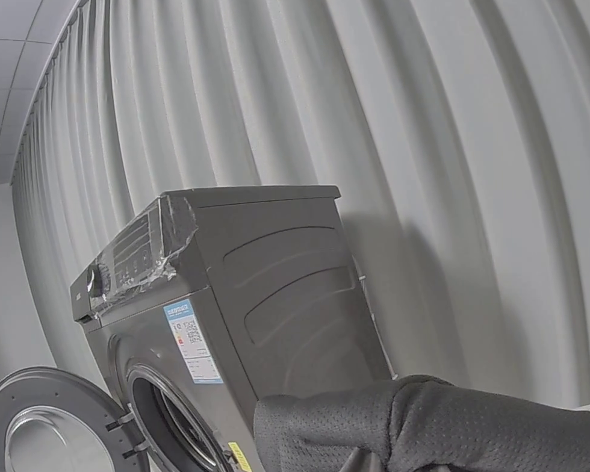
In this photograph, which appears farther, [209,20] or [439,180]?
[209,20]

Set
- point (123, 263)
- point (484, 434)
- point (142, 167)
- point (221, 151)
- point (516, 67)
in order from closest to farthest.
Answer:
1. point (484, 434)
2. point (123, 263)
3. point (516, 67)
4. point (221, 151)
5. point (142, 167)

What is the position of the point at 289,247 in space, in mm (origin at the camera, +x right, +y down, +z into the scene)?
(-10, 18, 530)

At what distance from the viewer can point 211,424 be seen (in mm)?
434

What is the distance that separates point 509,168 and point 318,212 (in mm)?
439

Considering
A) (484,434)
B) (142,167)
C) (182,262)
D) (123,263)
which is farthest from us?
(142,167)

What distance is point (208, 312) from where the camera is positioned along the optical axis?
383 millimetres

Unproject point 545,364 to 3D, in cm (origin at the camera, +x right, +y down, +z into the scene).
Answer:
(61.7, 32.2, 57.8)

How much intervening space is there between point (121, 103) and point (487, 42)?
1.55 m

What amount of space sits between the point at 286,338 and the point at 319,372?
0.09m

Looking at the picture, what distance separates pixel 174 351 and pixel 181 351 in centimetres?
2.1

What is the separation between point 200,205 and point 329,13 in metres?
0.79

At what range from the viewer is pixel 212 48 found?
1.10 metres

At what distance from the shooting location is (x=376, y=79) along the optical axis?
0.75m

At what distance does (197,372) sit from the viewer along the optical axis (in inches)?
15.73

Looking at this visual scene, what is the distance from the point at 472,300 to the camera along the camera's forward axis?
0.67m

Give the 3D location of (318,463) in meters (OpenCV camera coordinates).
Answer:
(0.004, 0.070, 0.083)

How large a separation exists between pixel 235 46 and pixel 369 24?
0.46m

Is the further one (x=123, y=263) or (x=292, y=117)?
(x=292, y=117)

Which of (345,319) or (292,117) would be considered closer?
(345,319)

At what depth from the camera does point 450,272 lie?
26.54 inches

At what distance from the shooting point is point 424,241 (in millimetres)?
736

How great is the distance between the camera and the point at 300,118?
951mm
